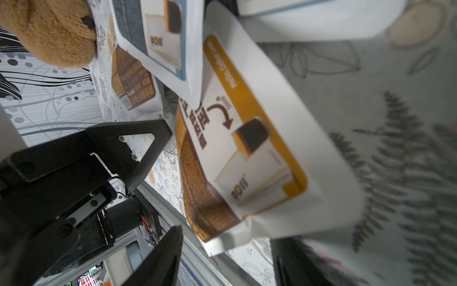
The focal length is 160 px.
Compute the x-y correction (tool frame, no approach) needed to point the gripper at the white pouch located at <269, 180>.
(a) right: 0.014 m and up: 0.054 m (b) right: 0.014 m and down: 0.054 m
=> a
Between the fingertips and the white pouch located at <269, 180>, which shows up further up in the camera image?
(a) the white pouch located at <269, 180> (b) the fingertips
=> a
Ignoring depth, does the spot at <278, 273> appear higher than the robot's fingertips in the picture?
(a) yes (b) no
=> b
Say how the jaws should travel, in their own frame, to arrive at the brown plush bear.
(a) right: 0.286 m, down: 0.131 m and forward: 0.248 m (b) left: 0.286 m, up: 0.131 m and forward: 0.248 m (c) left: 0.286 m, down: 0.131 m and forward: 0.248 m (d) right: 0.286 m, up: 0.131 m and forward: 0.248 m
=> b
